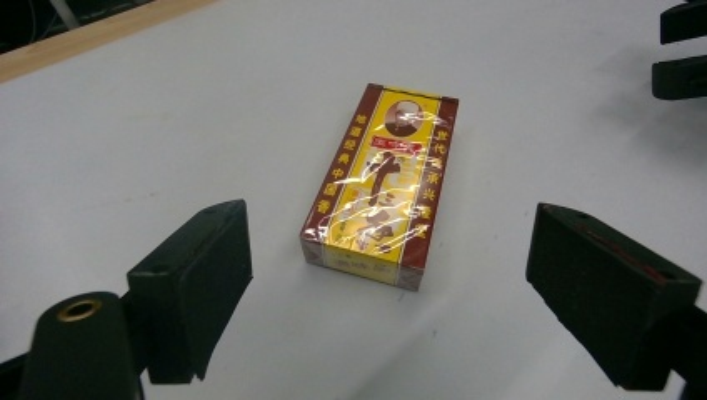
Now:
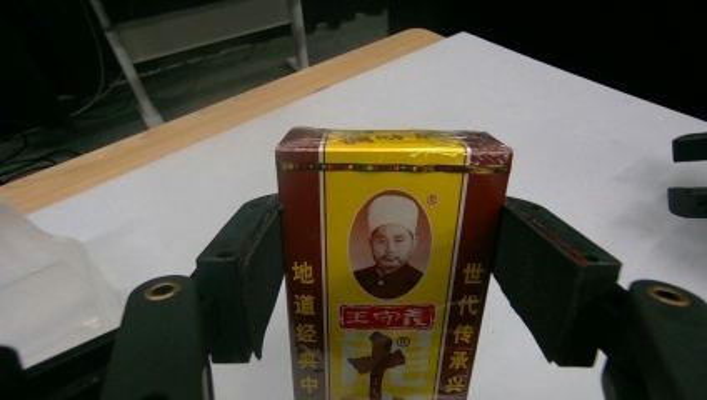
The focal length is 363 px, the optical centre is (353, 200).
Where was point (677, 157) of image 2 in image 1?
[665, 37]
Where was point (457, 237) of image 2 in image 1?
moved
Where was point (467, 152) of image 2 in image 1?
moved
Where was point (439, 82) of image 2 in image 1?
out of view
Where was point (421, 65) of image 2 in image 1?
out of view
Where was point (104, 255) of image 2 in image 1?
out of view
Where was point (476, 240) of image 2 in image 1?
moved
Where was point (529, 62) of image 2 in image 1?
out of view
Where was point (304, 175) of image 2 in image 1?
moved
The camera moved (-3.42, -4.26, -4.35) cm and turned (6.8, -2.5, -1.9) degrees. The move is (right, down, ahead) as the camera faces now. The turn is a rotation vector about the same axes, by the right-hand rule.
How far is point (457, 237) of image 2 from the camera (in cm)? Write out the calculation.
Same point in image 1: it moved, so can't triangulate
Estimated depth ≈ 9.1 cm
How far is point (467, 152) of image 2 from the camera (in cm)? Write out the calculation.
Same point in image 1: it moved, so can't triangulate
Estimated depth ≈ 8.4 cm
